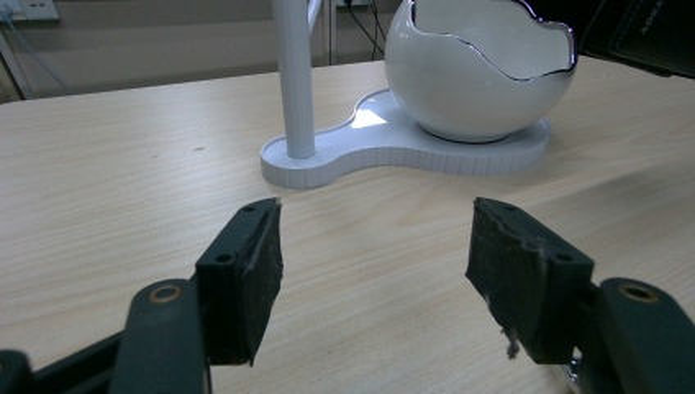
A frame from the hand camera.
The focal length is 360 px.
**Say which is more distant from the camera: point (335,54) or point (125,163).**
point (335,54)

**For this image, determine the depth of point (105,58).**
1278 millimeters

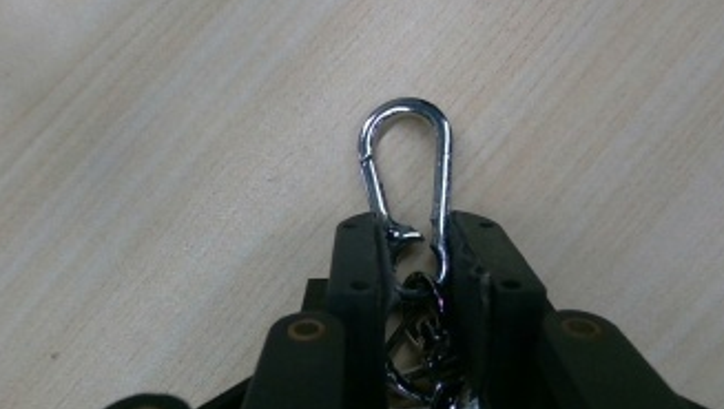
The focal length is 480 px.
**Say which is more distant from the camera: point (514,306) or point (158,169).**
point (158,169)

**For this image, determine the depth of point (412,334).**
91 millimeters

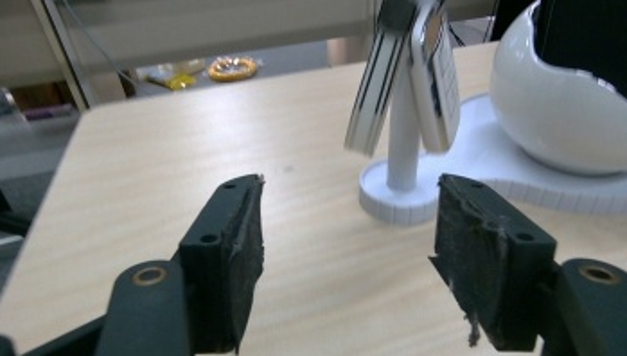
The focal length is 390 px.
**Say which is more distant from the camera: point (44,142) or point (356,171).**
point (44,142)

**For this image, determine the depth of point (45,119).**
1882 millimeters

